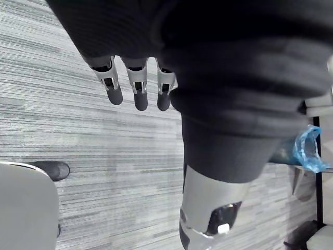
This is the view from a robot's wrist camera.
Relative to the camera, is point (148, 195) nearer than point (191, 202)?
No.
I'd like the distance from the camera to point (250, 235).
1.06 m.
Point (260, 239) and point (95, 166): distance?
1.26 m.
